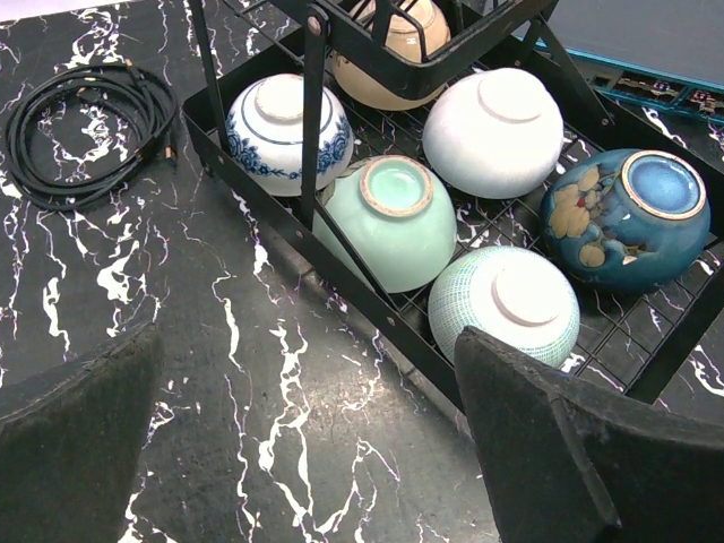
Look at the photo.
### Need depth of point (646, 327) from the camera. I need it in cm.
43 centimetres

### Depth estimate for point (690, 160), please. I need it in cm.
42 centimetres

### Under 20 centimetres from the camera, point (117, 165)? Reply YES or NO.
NO

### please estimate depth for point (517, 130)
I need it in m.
0.40 metres

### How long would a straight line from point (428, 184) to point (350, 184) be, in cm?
6 centimetres

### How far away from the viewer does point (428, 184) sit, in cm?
36 centimetres

